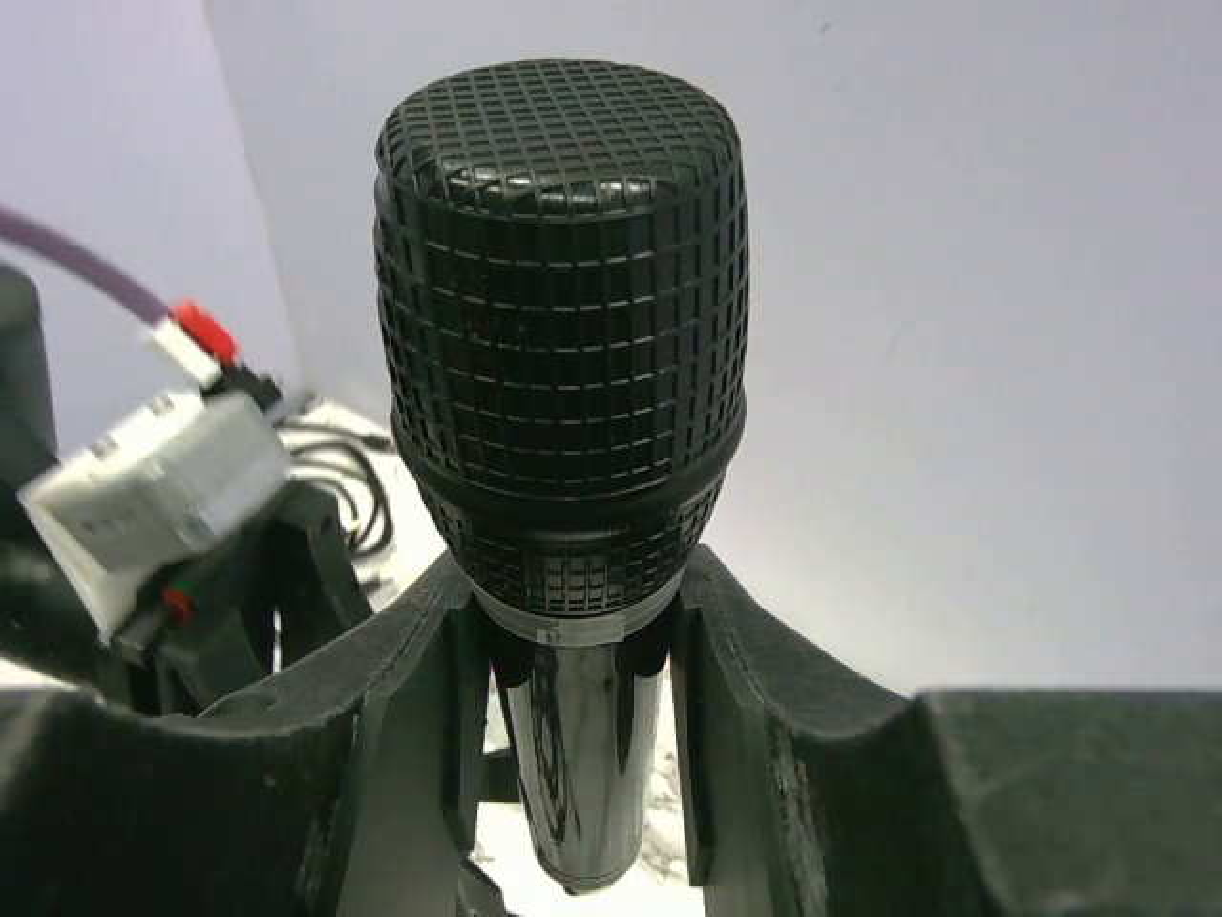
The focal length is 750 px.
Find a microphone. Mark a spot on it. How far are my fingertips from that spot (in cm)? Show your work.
Where the fingertips would meet: at (585, 562), depth: about 14.9 cm
Microphone: at (562, 199), depth: about 6.3 cm
Ahead = object depth - fingertip depth = 6.3 - 14.9 = -8.6 cm
Right of the fingertips: about 0.2 cm
Down from the fingertips: about -4.2 cm
Distance = sqrt(ahead^2 + right^2 + down^2) = sqrt((-8.6)^2 + 0.2^2 + (-4.2)^2) = 9.6 cm
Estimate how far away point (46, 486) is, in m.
0.179
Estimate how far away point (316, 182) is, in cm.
72.2
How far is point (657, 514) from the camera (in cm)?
8.6
